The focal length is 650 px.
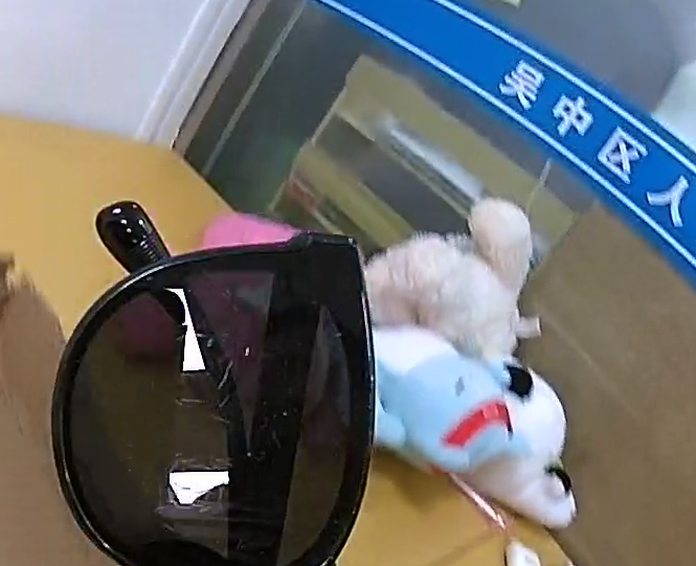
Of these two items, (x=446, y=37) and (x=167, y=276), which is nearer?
(x=167, y=276)

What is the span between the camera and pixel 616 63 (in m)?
0.719

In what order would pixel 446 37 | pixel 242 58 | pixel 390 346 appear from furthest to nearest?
pixel 242 58, pixel 446 37, pixel 390 346

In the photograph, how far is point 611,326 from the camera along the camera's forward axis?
70.9 centimetres

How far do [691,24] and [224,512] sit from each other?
0.811 metres

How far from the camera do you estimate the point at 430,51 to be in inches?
34.07

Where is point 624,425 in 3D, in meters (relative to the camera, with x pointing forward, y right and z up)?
(0.690, 0.327, -0.151)

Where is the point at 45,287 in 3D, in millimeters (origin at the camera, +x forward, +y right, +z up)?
(535, -270, 3)

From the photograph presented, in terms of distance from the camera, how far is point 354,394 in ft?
0.325

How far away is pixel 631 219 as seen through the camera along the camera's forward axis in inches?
27.52

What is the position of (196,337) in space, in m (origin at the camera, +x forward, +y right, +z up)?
(0.099, -0.024, -0.008)

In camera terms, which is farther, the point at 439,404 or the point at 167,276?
the point at 439,404

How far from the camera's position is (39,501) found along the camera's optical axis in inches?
13.38

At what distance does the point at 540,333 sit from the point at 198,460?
71.3 cm

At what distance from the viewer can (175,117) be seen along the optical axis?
40.35 inches

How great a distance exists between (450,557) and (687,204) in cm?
46.5

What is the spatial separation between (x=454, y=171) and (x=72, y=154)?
0.513m

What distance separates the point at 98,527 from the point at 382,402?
0.500 metres

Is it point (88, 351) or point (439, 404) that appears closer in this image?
point (88, 351)

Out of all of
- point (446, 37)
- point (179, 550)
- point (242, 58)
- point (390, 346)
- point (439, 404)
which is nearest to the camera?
point (179, 550)

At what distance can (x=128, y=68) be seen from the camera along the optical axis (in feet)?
3.006

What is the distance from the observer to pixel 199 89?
1016 mm

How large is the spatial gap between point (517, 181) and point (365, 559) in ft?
1.652
